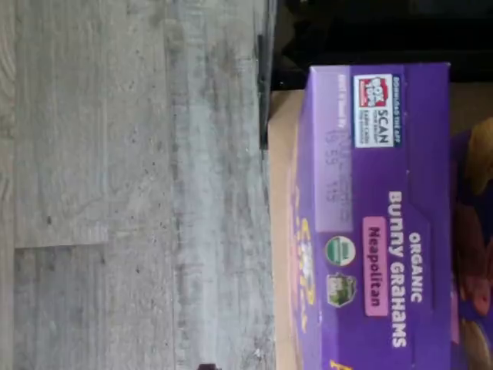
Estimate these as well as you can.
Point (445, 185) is 276 millimeters above the floor.
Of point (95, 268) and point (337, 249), point (337, 249) is higher.
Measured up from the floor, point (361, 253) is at 275 millimeters.
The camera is 429 millimeters above the floor.
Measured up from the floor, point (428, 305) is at 276 millimeters.
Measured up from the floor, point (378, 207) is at 276 millimeters.
